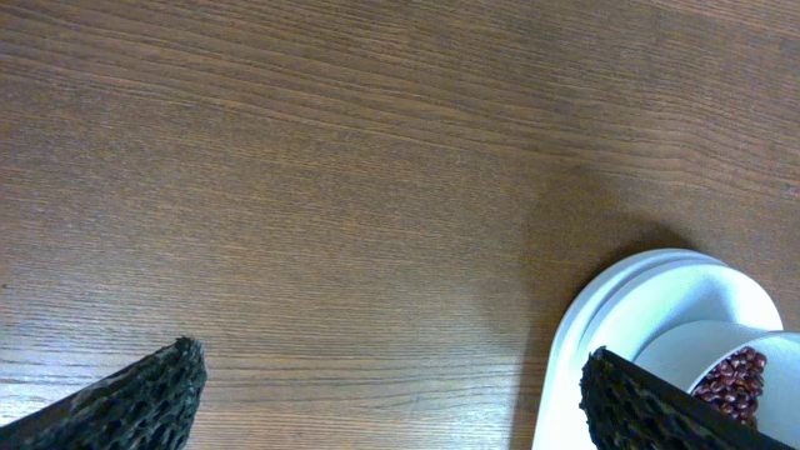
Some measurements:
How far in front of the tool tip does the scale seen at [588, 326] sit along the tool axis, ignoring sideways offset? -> In the pointing direction, the distance still to close between the jaws and the scale seen at [588, 326] is 12.1 centimetres.
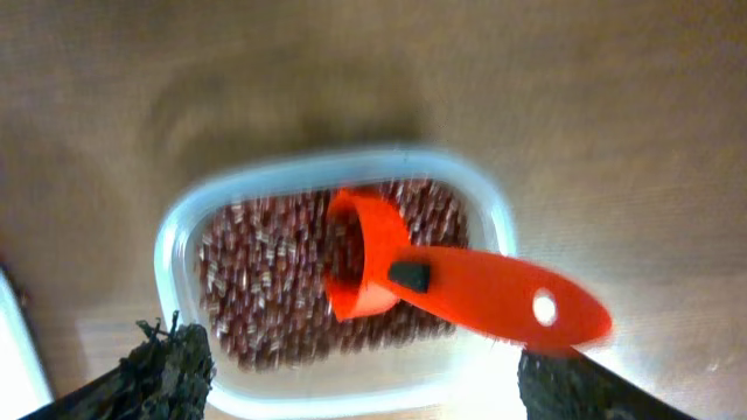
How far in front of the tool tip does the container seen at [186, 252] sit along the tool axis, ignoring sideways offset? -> In the pointing direction, the distance still to close between the jaws and the container seen at [186, 252] is 7.6 centimetres.
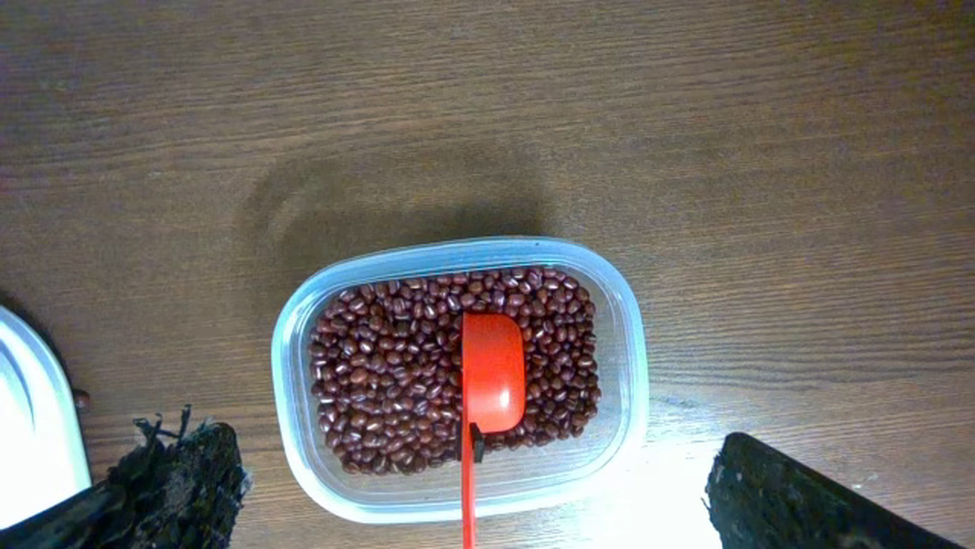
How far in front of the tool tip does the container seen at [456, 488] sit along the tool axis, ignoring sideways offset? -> In the pointing direction, the distance still to close between the jaws and the container seen at [456, 488] is 9.4 centimetres.
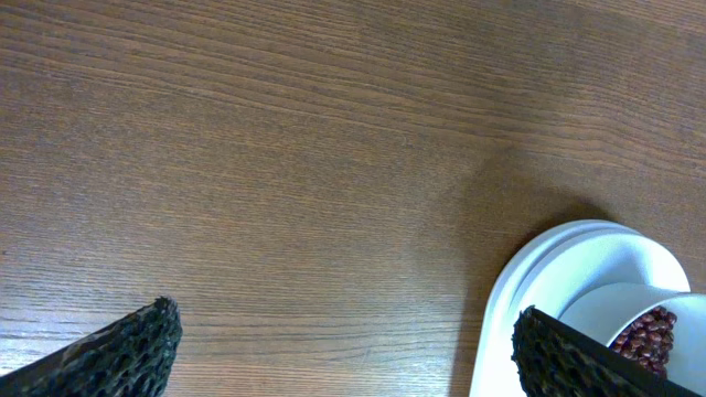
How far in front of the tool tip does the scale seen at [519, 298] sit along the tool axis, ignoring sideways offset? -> In the pointing direction, the distance still to close between the jaws and the scale seen at [519, 298] is 11.5 centimetres.
